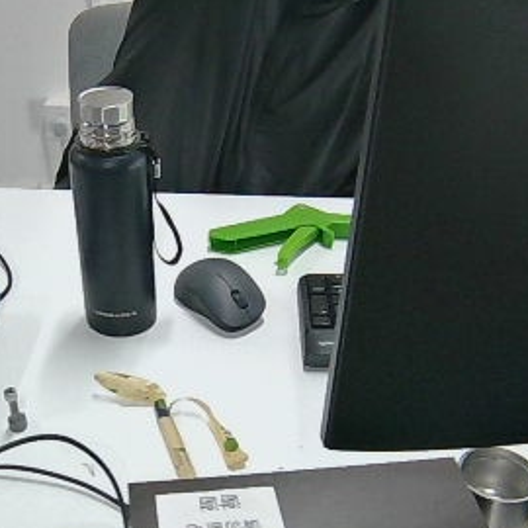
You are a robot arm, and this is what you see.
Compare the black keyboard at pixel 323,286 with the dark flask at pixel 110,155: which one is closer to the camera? The dark flask.
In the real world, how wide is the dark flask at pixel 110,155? ~0.068 m.
